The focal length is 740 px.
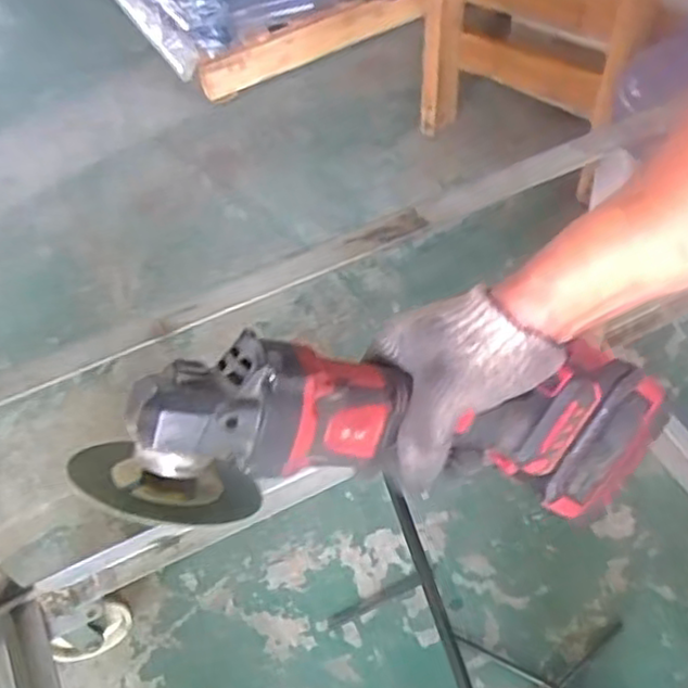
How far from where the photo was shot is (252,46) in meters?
1.929

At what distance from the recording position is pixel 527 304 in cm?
42.7

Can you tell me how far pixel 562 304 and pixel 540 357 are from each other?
0.109ft

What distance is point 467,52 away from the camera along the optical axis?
169.7 centimetres

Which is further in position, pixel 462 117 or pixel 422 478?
pixel 462 117

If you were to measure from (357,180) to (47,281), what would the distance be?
720 mm

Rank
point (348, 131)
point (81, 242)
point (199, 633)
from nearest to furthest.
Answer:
point (199, 633) → point (81, 242) → point (348, 131)

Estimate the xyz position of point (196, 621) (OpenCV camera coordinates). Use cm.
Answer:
(-22.2, 42.1, 109.1)

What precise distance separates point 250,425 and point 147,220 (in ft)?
4.645

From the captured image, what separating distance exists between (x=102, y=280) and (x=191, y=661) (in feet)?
2.683

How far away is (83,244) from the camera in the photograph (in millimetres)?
1729

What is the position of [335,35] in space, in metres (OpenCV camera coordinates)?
(-0.015, -0.801, 2.054)

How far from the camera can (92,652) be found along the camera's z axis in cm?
103.9

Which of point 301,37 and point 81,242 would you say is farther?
point 301,37

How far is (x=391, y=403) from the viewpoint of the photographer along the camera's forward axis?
16.97 inches

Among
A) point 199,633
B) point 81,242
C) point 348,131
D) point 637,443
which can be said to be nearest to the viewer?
point 637,443

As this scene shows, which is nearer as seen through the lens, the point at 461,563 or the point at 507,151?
the point at 461,563

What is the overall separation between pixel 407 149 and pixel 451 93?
0.161 meters

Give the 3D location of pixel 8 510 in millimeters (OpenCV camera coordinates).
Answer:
(-535, 270, 1193)

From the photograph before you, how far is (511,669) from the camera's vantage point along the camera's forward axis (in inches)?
39.25

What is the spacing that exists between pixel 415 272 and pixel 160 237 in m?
0.567

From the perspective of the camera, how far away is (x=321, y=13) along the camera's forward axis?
1.982m

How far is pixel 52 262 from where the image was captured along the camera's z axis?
5.570 ft
